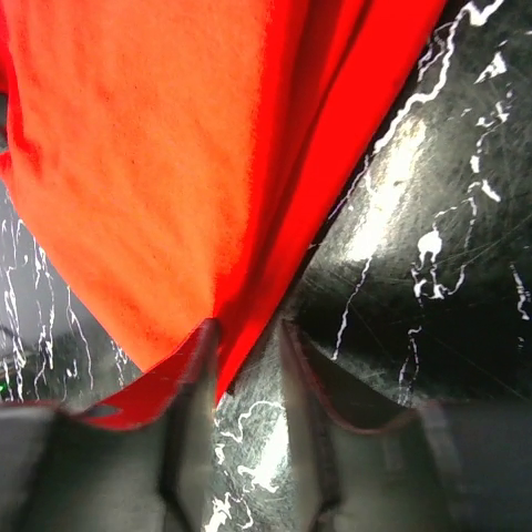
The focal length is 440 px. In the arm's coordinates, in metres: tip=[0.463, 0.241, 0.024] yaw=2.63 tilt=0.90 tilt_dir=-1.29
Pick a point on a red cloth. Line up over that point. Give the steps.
Red cloth: pixel (190, 135)
Where the gripper would land: (258, 322)
Offset right in the image ≈ -0.016 m
Offset up in the image ≈ 0.063 m
Image right, in the arm's axes = (cos(yaw), sin(yaw)) = (cos(2.63), sin(2.63)) = (-0.872, 0.490)
Image up, in the arm's axes = (-sin(yaw), cos(yaw)) = (-0.490, -0.872)
Move = offset right · image right + offset up · image up = -0.016 · (-0.872, 0.490) + 0.063 · (-0.490, -0.872) = (-0.017, -0.063) m
Goal = tip + move = (0.463, 0.241) + (-0.017, -0.063) = (0.446, 0.178) m
Distance to move = √((-0.017)² + (-0.063)²) = 0.065 m
Already lined up (within 0.02 m)? 0.065 ≥ 0.02, so no
